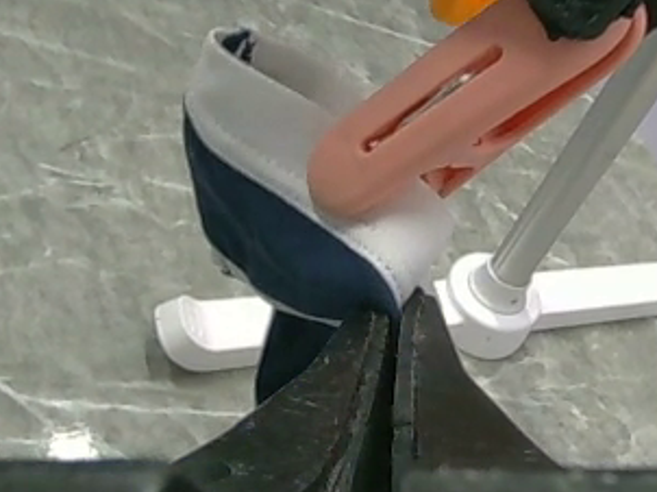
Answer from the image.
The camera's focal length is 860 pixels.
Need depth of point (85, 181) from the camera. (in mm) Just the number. 483
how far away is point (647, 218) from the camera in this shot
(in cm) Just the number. 60.6
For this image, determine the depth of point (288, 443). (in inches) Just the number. 3.4
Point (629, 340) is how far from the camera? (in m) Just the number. 0.521
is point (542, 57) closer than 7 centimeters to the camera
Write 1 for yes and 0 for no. 0
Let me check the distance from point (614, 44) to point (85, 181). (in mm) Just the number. 410
